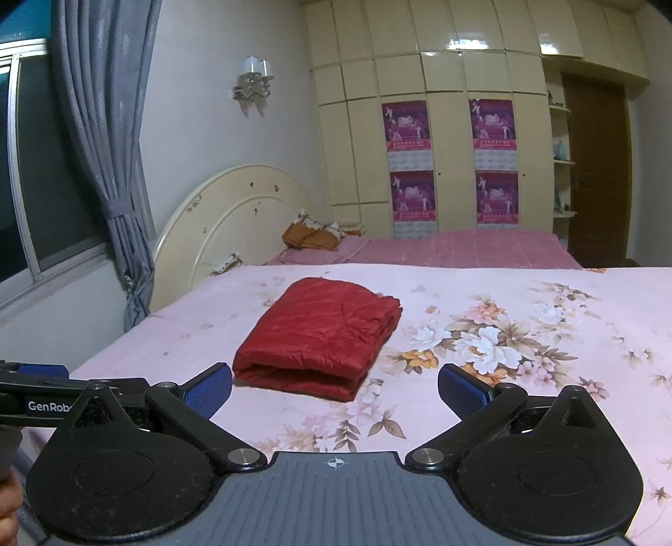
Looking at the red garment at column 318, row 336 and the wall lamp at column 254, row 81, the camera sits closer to the red garment.
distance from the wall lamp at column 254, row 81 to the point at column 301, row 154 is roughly 0.8 m
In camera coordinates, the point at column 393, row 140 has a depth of 2.4 m.
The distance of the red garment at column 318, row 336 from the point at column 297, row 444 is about 0.2 m.
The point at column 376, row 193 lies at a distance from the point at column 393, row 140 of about 0.5 m.
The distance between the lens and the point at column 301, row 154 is 2.2 m.
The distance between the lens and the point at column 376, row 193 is 2.6 m.
